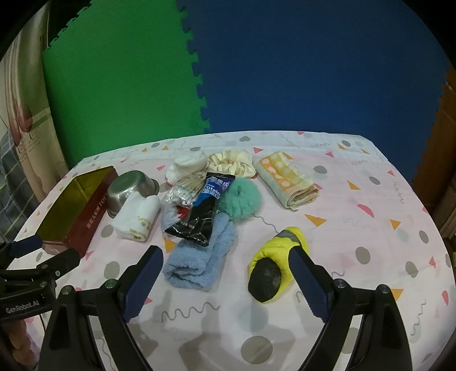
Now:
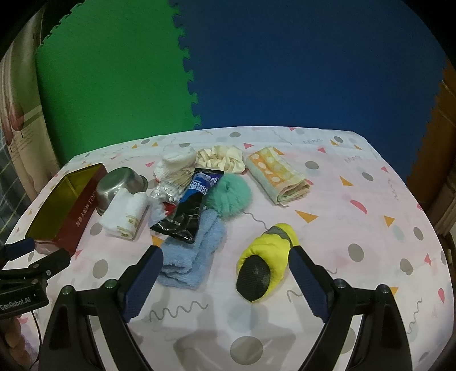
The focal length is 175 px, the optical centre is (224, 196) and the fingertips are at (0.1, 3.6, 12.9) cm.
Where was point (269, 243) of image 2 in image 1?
[280, 246]
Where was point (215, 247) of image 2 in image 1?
[227, 250]
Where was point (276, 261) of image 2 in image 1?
[285, 263]
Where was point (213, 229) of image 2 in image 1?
[225, 233]
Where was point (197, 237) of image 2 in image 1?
[210, 240]
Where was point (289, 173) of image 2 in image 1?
[298, 178]
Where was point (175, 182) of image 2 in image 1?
[188, 186]
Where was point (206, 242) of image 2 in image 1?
[218, 244]
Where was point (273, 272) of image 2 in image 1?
[284, 274]
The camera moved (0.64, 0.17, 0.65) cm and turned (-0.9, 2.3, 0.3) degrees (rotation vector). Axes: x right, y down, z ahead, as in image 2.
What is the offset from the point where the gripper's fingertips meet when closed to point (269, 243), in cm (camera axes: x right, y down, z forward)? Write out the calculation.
Same point in image 1: (280, 246)
Lens distortion: small
Without the rotation = (280, 246) rotated by (0.9, -2.3, -0.3) degrees = (272, 242)
Shift in x = 272 - 269 = 3 px, too small to triangulate
Depth ~ 17.5 cm
Right of the camera ~ 4.7 cm
Down from the camera ~ 5.0 cm
From the fingertips = (right, down, depth) - fingertips = (4.7, 5.0, 17.5) - (0.1, 3.6, 12.9) = (4.6, 1.4, 4.6) cm
Would the fingertips close on that exact spot? no
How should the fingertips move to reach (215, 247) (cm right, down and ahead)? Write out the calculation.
Same point in image 1: (227, 250)
Lens distortion: small
Without the rotation = (227, 250) rotated by (0.9, -2.3, -0.3) degrees = (220, 247)
Shift in x = 220 - 215 = 5 px, too small to triangulate
Depth ~ 20.6 cm
Right of the camera ~ -1.2 cm
Down from the camera ~ 6.2 cm
From the fingertips = (right, down, depth) - fingertips = (-1.2, 6.2, 20.6) - (0.1, 3.6, 12.9) = (-1.3, 2.6, 7.7) cm
Would the fingertips close on that exact spot? no
